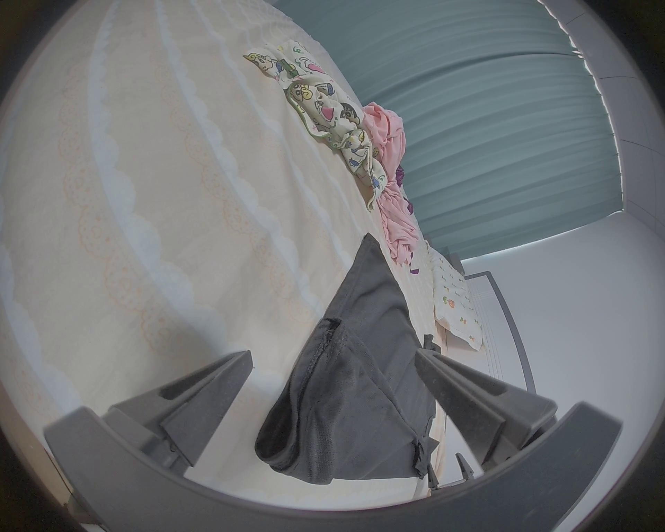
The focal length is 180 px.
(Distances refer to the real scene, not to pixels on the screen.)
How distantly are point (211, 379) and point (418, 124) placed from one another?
1695 millimetres

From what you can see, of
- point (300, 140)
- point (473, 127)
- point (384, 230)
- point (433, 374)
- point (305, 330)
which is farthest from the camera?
point (473, 127)

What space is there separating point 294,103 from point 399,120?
19.1cm

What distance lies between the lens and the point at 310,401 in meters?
0.110

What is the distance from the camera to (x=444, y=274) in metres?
1.013

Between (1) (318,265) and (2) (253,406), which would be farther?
(1) (318,265)

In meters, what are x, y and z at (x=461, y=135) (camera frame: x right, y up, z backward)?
(0.988, 1.003, -0.992)

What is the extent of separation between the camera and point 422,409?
35.0 centimetres

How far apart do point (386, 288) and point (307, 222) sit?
0.168 metres

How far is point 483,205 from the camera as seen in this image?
47.26 inches

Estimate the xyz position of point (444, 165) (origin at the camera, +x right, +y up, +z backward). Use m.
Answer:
(0.899, 0.810, -1.177)

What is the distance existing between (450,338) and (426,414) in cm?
69.1

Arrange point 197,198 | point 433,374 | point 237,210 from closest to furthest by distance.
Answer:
point 433,374 < point 197,198 < point 237,210

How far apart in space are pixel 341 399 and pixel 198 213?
0.557ft

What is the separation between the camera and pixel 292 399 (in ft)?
0.334

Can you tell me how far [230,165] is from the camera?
112mm

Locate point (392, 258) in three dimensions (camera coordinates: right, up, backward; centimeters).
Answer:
(13.5, 1.8, -39.1)

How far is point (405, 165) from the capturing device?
1.315 metres

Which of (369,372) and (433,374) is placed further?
(369,372)

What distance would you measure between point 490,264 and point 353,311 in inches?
66.86

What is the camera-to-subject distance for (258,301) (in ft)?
0.368

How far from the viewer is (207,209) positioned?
0.094 metres
